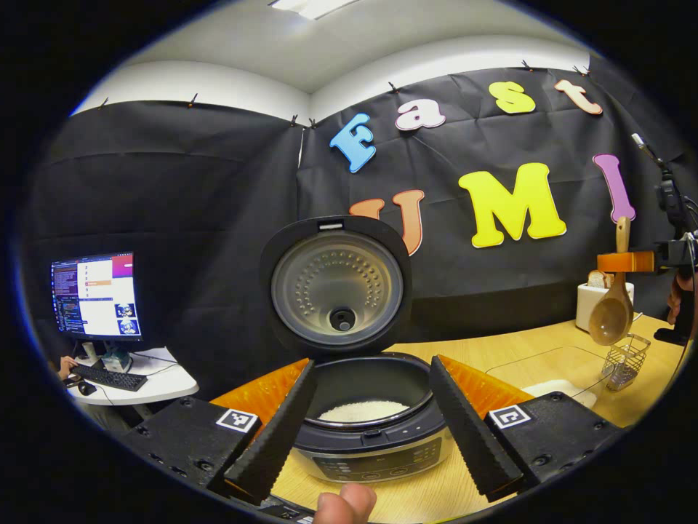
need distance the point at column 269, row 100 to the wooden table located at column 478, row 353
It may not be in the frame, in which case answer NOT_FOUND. roughly 226.4cm
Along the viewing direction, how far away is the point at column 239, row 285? roughly 90.5cm
